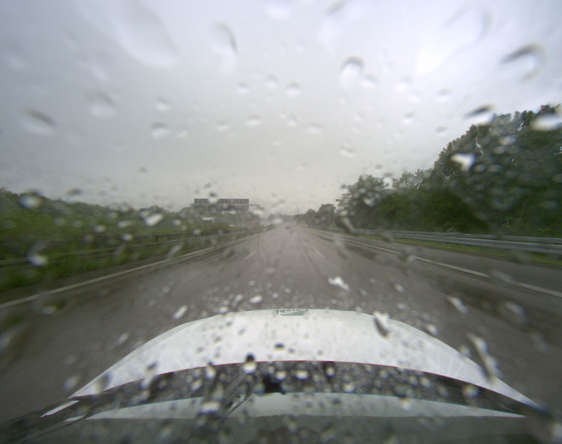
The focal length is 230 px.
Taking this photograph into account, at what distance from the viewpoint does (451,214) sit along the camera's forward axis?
33.2 metres

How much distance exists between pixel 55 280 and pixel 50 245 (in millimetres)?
1098

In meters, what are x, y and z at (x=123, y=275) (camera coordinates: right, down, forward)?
(-6.47, 2.16, 9.47)

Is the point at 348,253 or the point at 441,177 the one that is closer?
the point at 348,253

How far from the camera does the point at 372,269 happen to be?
742 cm

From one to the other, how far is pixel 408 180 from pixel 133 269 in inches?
2956

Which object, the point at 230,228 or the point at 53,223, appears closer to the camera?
the point at 53,223

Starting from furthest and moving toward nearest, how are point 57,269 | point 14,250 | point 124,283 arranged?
point 124,283
point 57,269
point 14,250

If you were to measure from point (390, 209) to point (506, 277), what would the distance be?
39.8 m

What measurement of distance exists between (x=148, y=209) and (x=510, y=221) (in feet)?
279

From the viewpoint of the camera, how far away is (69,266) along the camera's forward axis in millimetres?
7242

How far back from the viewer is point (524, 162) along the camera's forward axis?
814 inches

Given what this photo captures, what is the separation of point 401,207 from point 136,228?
44063 millimetres

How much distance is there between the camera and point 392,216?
43336 mm

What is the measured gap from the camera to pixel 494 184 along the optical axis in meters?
24.2

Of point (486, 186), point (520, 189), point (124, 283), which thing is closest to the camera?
point (124, 283)

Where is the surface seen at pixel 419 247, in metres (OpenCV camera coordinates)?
(8.52, 1.54, 13.57)

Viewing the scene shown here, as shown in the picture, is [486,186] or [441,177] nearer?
[486,186]

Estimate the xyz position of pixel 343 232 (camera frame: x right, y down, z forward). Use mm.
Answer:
(10870, 1770, 38534)

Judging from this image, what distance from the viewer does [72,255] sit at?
7.29m

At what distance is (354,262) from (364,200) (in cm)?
5398

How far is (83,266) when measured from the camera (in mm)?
7855

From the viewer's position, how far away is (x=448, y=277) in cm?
615
